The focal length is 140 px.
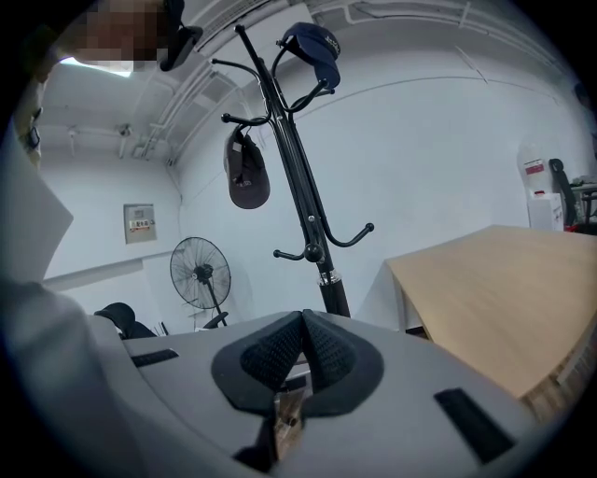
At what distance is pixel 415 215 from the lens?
3.058 ft

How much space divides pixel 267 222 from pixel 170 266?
4.121 ft

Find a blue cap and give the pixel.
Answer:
(312,42)

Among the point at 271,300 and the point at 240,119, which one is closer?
the point at 240,119

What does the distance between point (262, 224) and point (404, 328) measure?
171.8 centimetres

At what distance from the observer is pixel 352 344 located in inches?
2.38

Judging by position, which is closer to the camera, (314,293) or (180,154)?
(314,293)

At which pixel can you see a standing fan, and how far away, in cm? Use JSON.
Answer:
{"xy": [201, 273], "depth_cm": 137.2}

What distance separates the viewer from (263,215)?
4.547 ft

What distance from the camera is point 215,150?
1.587 meters

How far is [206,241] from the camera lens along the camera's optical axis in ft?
4.585

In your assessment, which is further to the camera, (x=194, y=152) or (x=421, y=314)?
(x=194, y=152)

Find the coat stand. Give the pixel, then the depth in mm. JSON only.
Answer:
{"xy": [299, 188], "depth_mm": 285}

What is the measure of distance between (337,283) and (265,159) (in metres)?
1.474

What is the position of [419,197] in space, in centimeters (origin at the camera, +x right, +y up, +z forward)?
(92.4, 33.5, 90.9)

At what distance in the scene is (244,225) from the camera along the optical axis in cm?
148.0

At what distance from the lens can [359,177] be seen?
3.456 ft

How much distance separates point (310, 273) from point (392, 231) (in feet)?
2.554

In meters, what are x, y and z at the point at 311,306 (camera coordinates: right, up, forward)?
(0.088, -0.653, 1.311)

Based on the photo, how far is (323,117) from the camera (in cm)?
109.8

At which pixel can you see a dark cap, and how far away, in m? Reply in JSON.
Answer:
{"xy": [248, 172], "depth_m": 0.447}
